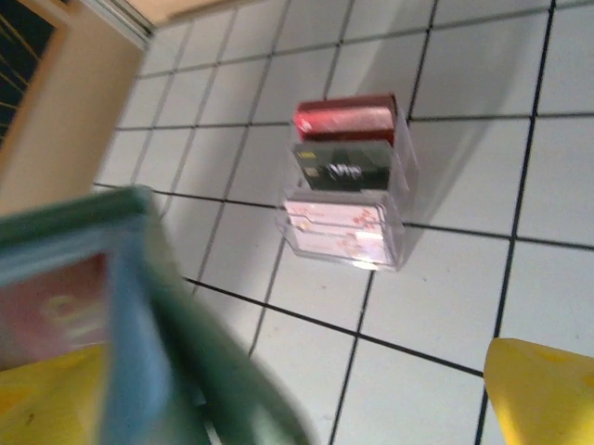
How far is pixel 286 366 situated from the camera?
33.0cm

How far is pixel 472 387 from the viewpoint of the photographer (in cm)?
25.3

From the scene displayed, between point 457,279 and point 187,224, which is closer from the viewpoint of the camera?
point 457,279

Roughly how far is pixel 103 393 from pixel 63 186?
67.7 centimetres

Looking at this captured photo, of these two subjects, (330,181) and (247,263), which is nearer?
(330,181)

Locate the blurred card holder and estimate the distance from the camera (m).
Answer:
(138, 306), 0.082 m

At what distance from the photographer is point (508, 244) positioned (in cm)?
26.8

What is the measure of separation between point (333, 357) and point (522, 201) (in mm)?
193

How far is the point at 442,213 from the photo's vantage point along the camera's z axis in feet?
0.98

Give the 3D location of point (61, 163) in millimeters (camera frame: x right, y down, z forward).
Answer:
(-409, -109, 632)

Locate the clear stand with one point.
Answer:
[348, 219]

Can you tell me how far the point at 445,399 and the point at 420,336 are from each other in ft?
0.15

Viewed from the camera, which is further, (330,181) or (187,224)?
(187,224)

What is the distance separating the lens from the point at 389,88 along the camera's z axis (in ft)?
1.19

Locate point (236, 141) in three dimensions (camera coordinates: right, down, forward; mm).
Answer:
(-75, -105, 454)

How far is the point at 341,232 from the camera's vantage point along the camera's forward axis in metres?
0.30

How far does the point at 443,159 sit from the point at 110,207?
0.28 m

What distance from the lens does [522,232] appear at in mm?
265

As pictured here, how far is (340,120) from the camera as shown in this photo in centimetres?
29.0
